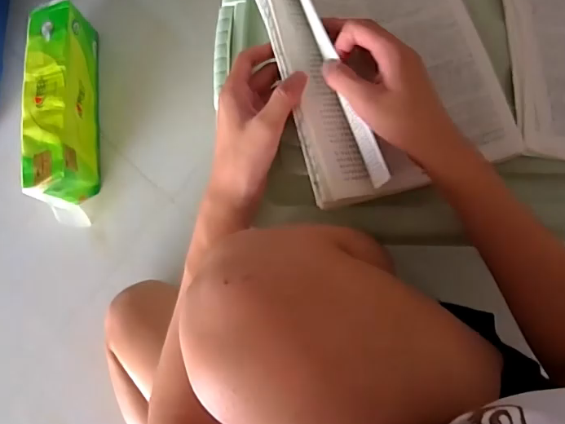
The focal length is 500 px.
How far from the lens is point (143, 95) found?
2.950ft

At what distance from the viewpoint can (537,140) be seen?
448 millimetres

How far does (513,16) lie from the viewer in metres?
0.478

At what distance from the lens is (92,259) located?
0.829 metres

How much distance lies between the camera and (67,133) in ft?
2.438

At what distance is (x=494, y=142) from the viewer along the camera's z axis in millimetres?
441

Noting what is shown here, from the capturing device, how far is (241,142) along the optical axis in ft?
1.365

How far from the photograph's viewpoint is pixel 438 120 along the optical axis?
37.5 centimetres

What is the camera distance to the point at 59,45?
2.468 feet
